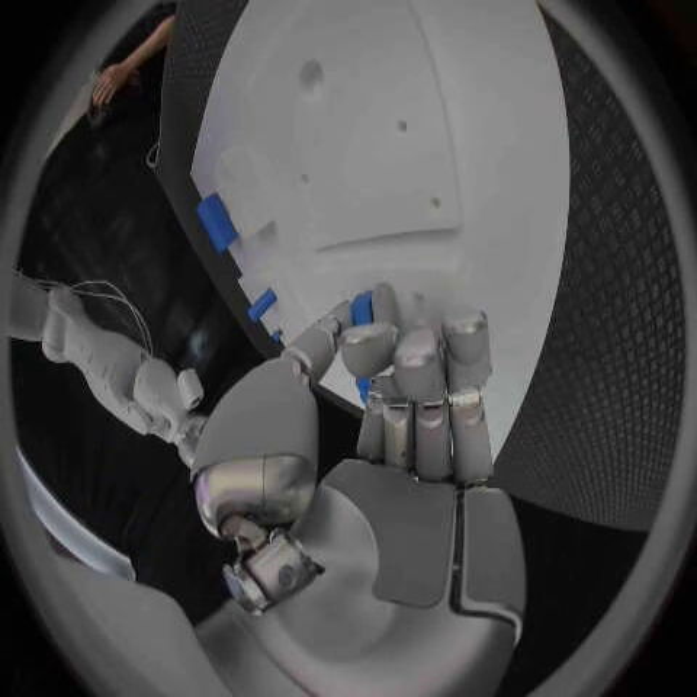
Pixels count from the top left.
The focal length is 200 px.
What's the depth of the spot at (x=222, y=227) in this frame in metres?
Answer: 0.197m
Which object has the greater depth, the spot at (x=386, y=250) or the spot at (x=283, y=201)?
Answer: The spot at (x=283, y=201)
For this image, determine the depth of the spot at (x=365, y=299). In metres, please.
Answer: 0.128m
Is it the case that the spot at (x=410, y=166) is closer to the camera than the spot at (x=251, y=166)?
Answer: Yes
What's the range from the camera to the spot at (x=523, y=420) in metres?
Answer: 0.125m
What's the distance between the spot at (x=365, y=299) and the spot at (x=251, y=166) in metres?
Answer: 0.140m
